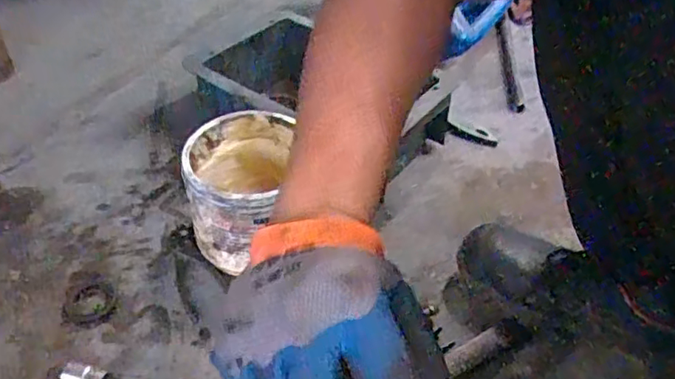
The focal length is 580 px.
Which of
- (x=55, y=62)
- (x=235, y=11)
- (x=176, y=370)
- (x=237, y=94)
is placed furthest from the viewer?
(x=235, y=11)

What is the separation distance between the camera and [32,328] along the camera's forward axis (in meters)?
0.634

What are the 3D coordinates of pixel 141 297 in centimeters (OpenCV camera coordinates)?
(-22.4, 12.3, 66.2)

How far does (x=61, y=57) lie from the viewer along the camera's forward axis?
992 millimetres

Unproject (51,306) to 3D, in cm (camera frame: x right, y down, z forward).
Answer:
(-32.1, 13.1, 65.0)

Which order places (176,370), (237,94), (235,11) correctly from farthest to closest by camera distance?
(235,11), (237,94), (176,370)

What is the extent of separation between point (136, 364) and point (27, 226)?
10.27 inches

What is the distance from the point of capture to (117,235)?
0.737 m

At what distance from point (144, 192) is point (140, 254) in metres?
0.118

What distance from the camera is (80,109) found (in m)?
0.929

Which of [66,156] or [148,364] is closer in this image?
[148,364]

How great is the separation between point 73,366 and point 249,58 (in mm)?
462

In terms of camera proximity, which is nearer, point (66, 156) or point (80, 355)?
point (80, 355)

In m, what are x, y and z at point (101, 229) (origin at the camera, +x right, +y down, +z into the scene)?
(-0.302, 0.051, 0.743)

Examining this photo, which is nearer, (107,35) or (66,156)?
(66,156)

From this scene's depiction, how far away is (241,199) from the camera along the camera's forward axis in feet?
1.947

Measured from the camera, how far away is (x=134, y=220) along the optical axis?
75.5cm

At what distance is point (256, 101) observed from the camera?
79.1cm

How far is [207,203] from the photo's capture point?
0.622 meters

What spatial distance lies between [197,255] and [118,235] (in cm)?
11.4

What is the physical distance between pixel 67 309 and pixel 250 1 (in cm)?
75.1

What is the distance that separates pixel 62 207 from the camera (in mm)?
772

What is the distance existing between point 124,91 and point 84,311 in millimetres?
418
